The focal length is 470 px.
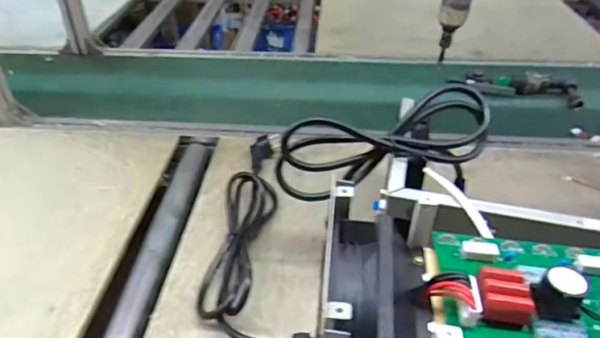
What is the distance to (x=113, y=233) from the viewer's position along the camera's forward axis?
2.092 ft

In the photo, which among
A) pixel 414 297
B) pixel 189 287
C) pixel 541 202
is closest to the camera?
pixel 414 297

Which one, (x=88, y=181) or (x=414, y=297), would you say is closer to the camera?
(x=414, y=297)

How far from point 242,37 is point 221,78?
28.1 cm

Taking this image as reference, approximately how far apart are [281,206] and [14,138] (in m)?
0.52

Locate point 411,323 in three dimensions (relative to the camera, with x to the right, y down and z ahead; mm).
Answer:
(71, 99, 305)

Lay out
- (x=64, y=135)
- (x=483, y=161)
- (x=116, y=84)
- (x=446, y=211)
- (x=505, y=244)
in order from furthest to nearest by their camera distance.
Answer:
(x=116, y=84)
(x=64, y=135)
(x=483, y=161)
(x=446, y=211)
(x=505, y=244)

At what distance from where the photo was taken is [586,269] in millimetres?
340

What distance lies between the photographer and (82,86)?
3.406 ft

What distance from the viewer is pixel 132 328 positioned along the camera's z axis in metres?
0.55

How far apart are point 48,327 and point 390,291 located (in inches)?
16.31

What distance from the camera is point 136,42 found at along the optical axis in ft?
4.25

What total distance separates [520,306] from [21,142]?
82.9 centimetres

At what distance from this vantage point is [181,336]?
1.681ft

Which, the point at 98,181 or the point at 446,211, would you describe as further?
the point at 98,181

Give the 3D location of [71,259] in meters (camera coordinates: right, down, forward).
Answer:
(-0.296, 0.116, 0.598)

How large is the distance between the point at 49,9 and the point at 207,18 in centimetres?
48.3

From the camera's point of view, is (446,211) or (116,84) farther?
(116,84)

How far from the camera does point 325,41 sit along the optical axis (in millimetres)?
1235

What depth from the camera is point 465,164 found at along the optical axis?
2.553 feet

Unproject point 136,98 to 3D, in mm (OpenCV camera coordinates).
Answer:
(-354, -151, 1014)

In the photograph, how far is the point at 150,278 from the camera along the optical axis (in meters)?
0.60

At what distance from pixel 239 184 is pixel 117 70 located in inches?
24.55
